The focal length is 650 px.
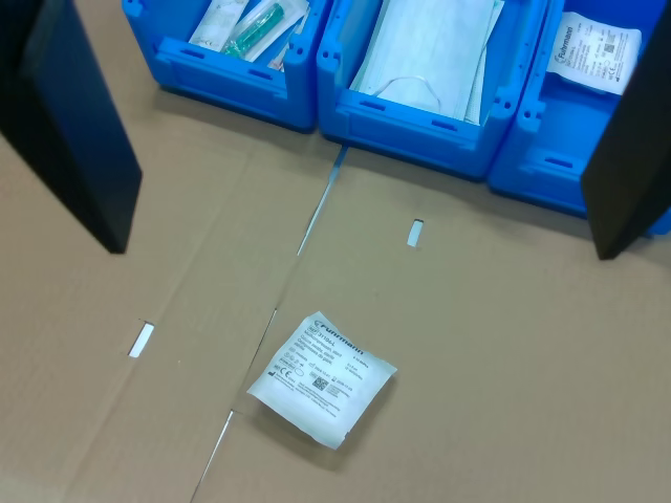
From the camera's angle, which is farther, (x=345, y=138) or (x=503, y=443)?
(x=345, y=138)

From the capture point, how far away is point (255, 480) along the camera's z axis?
41.9 centimetres

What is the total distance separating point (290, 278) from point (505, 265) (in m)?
0.172

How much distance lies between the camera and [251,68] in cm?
52.8

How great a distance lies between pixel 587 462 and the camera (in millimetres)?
442

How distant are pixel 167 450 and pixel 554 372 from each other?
276 millimetres

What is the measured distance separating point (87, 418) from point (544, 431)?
0.309m

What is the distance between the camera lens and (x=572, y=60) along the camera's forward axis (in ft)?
1.876

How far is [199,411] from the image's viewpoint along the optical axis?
43.9 centimetres

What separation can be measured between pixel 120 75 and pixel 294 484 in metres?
0.393

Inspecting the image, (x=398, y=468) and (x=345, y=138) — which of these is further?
(x=345, y=138)

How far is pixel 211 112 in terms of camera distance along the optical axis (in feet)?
1.898

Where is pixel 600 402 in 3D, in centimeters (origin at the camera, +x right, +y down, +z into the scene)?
(18.6, 10.9, 46.5)

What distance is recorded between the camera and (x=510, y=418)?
0.454 meters

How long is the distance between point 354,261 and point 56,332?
223 mm

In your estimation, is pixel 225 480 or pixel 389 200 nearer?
pixel 225 480

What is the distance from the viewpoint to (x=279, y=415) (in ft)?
1.447

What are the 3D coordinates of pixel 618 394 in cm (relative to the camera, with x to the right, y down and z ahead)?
(20.1, 10.4, 46.9)

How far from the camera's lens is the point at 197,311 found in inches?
18.78

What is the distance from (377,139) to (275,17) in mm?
168

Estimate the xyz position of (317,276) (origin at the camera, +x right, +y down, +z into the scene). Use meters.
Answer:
(-0.016, 0.020, 0.500)
